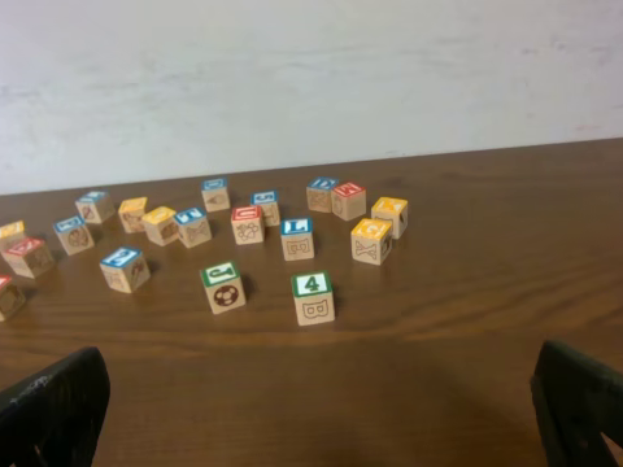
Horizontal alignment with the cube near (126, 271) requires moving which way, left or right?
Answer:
With the gripper as reference, the cube near (126, 271) sits to the left.
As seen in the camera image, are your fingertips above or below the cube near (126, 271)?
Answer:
The fingertips appear below the cube near (126, 271) in the camera image.
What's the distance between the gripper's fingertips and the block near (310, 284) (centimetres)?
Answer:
The gap between the jaw tips and the block near (310, 284) is about 23.9 cm.
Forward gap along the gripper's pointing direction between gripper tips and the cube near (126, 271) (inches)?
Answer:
Measured along the approach axis, the fingertips are short of the cube near (126, 271) by 10.5 in.
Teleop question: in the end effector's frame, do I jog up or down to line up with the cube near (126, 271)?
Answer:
To aim directly at the cube near (126, 271), the end effector must shift, in its own frame, down.
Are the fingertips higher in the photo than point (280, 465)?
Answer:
Yes.
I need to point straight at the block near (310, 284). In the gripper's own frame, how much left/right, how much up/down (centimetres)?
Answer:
To line the gripper up with the block near (310, 284) in its own frame, it should move 0.4 cm to the left and 10.6 cm down.
